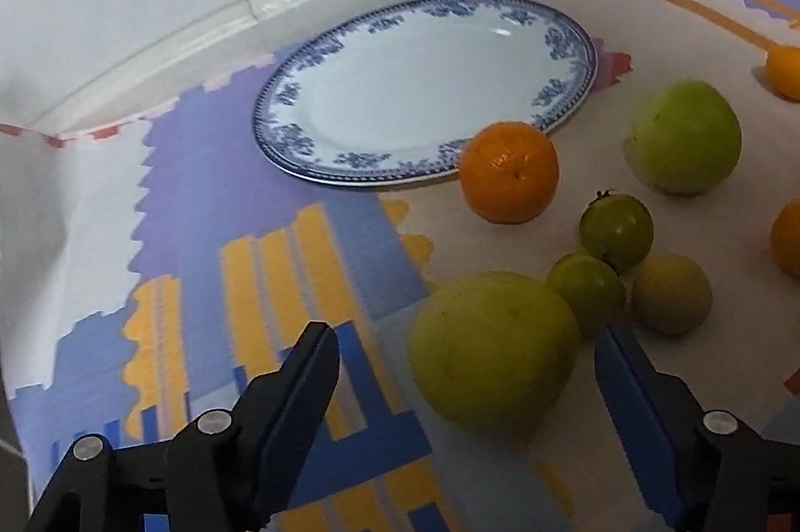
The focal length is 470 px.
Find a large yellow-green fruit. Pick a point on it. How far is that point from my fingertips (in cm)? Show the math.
Where the fingertips would meet: pixel (465, 331), depth ≈ 13.1 cm
Large yellow-green fruit: pixel (494, 339), depth ≈ 11.5 cm
Ahead = object depth - fingertip depth = 11.5 - 13.1 = -1.6 cm
Right of the fingertips ≈ 0.8 cm
Down from the fingertips ≈ -0.2 cm
Distance = √(ahead² + right² + down²) = √((-1.6)² + 0.8² + (-0.2)²) = 1.8 cm
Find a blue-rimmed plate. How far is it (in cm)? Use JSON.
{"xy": [379, 101], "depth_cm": 28.1}
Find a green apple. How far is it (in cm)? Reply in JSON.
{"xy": [686, 136], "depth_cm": 17.0}
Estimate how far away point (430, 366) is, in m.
0.12
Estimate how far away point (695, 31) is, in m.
0.30
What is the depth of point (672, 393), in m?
0.08
